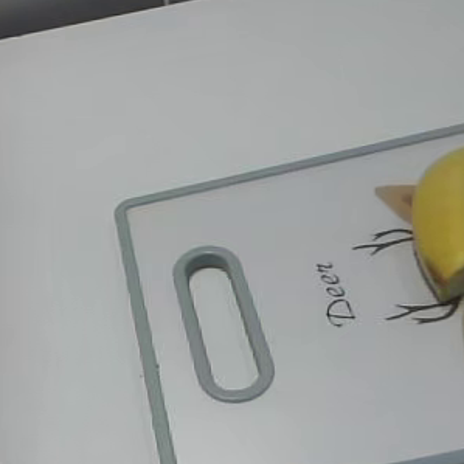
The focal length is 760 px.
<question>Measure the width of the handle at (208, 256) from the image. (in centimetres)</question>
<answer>~3.9 centimetres</answer>
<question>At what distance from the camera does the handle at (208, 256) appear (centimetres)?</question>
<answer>~43.7 centimetres</answer>
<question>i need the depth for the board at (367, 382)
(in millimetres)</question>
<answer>~369 millimetres</answer>
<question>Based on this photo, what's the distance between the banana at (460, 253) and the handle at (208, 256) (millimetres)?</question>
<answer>~131 millimetres</answer>
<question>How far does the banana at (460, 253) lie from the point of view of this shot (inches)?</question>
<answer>~14.7 inches</answer>
